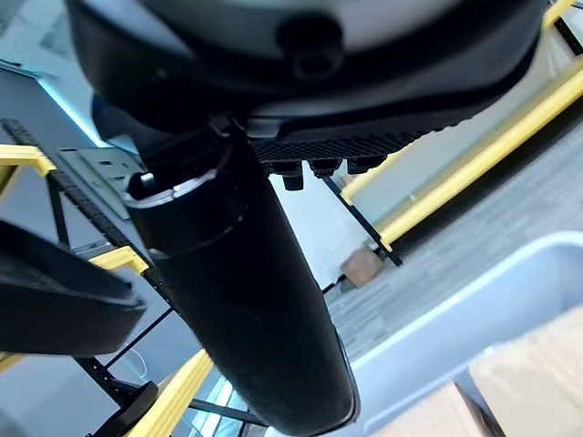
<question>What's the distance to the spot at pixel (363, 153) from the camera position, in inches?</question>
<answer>Somewhere near 3.1 in.</answer>
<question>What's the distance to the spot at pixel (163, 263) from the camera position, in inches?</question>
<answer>Somewhere near 2.4 in.</answer>
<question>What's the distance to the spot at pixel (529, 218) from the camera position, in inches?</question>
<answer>Somewhere near 42.3 in.</answer>
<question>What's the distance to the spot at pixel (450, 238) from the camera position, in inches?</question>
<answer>Somewhere near 54.8 in.</answer>
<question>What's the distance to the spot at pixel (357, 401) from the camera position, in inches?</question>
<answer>Somewhere near 3.8 in.</answer>
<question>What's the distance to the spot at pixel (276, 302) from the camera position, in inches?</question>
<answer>Somewhere near 2.7 in.</answer>
